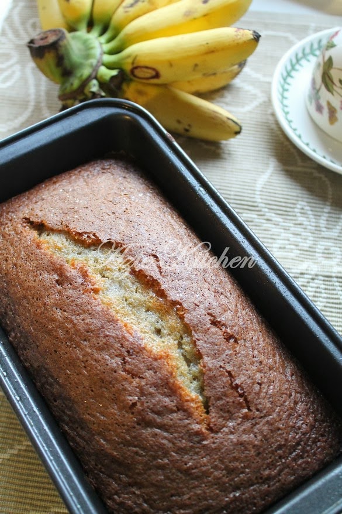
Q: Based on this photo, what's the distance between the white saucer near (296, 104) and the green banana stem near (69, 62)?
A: Roughly 6.7 inches in a straight line.
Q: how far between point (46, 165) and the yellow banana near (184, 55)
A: My estimate is 4.4 inches.
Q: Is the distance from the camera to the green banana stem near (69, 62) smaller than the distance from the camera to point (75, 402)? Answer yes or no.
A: no
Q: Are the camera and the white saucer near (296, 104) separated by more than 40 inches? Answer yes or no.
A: no
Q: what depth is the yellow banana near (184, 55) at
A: 17.5 inches.
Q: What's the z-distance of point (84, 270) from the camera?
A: Its depth is about 15.0 inches.
